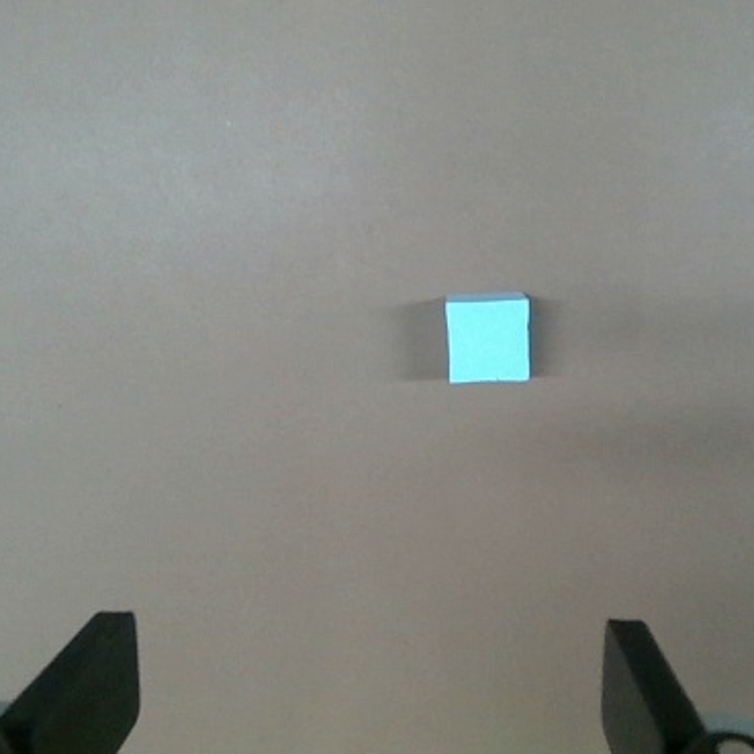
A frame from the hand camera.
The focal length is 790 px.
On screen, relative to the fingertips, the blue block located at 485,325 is higher.
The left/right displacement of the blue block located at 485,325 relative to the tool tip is 57 millimeters to the right.
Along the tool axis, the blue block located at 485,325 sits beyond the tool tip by 428 millimeters.
